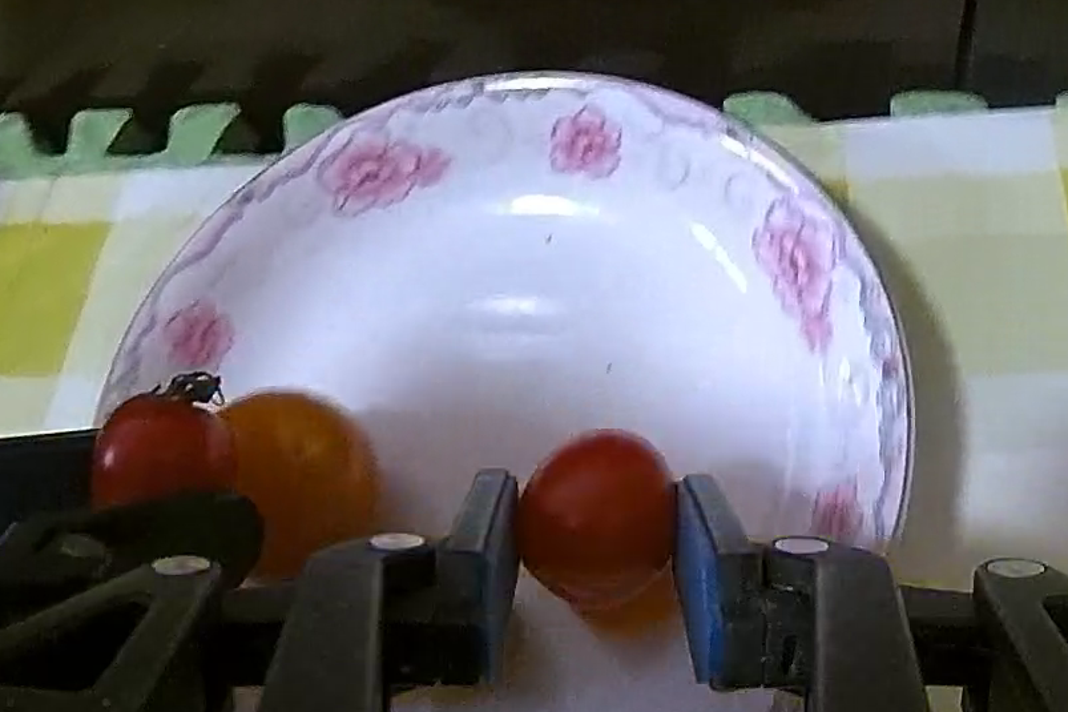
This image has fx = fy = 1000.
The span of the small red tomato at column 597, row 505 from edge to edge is 2.5 centimeters.
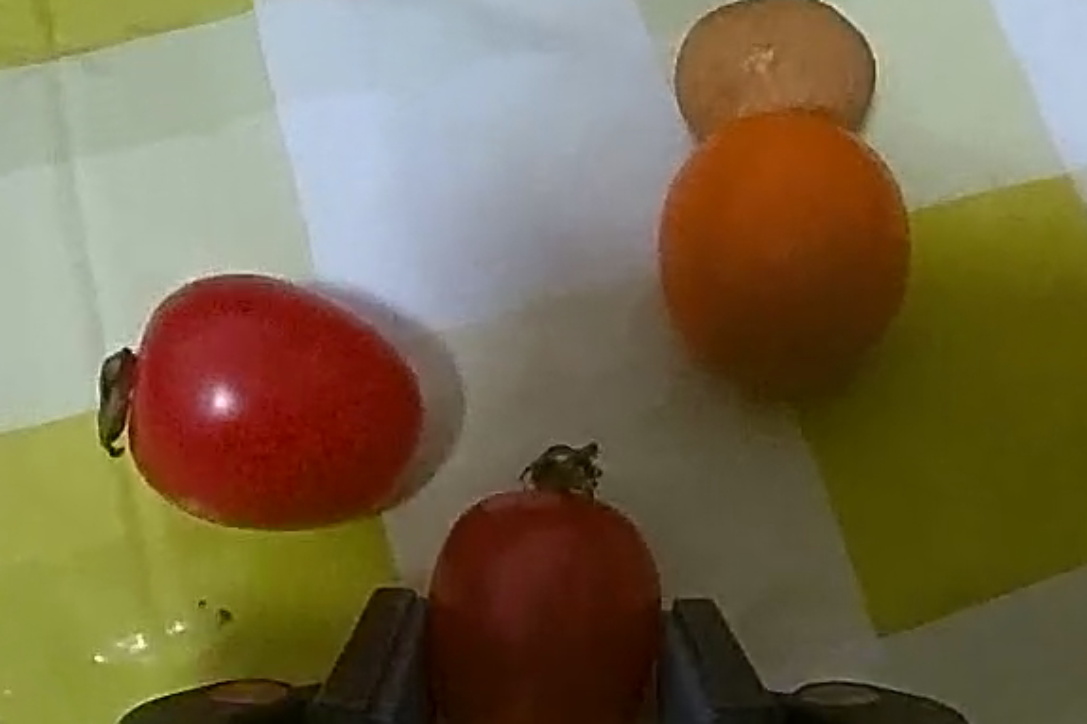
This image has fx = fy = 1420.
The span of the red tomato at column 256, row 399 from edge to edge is 3.6 centimeters.
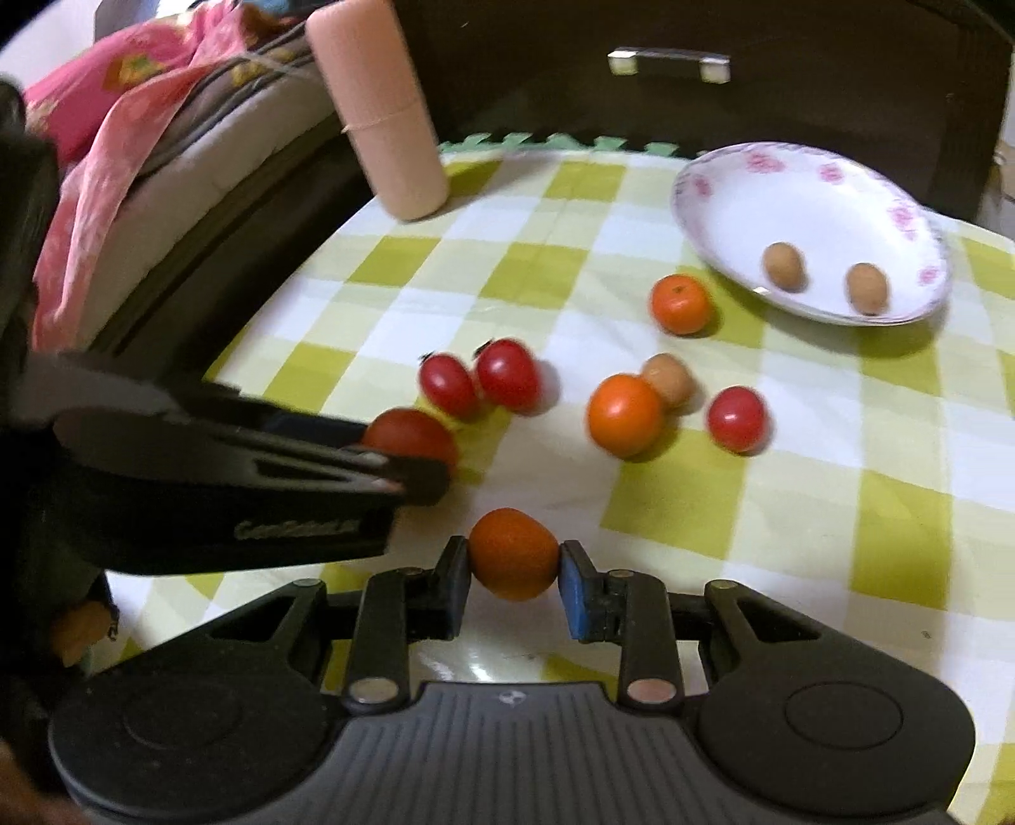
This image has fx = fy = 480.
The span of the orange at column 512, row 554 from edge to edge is 2.9 centimeters.
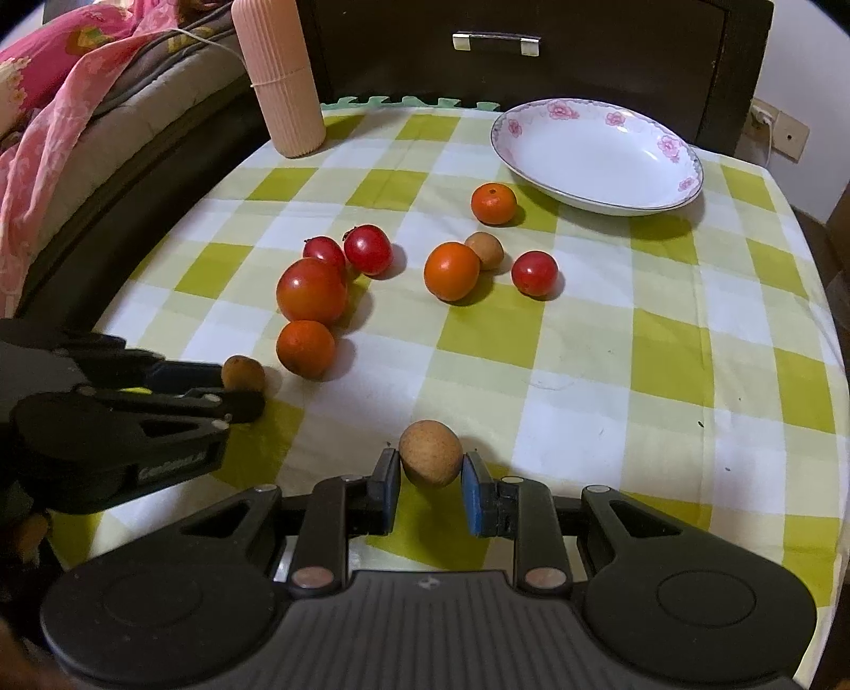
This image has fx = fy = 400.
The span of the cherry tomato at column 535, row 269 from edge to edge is 2.8 centimeters.
